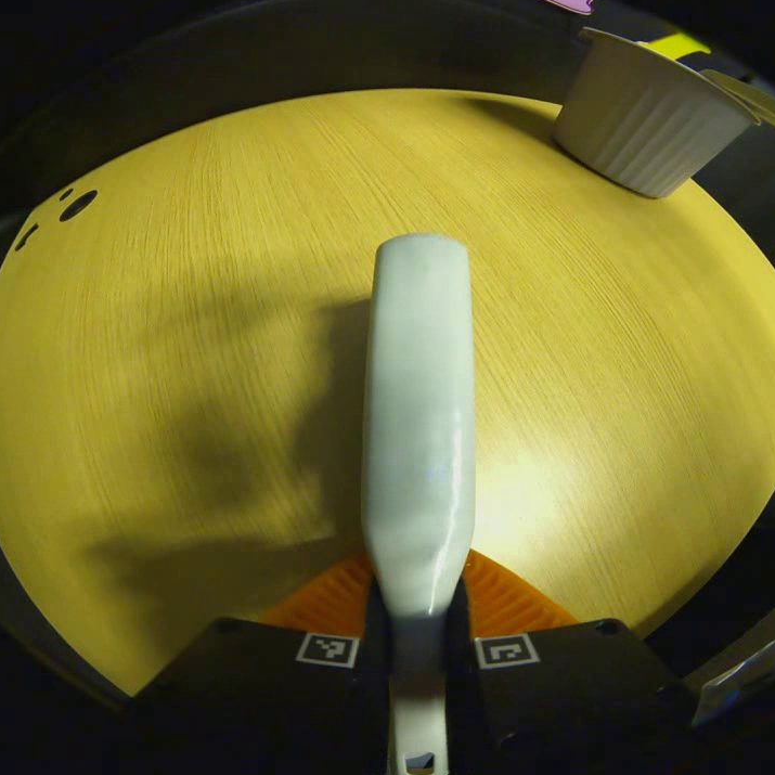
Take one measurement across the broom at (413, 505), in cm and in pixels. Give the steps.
Actual size ≈ 3.4 cm
Edges: (362, 505), (475, 505)
Size in pixels = 475 - 362 = 113 px
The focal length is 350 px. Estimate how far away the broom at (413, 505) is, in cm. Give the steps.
Depth = focal length × actual size / size in pixels = 350 × 3.4 / 113 = 10.5 cm
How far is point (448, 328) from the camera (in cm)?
10.9
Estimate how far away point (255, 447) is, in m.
0.145
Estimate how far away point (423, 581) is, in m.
0.089
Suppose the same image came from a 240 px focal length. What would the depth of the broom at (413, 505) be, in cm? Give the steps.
Depth = focal length × actual size / size in pixels = 240 × 3.4 / 113 = 7.2 cm
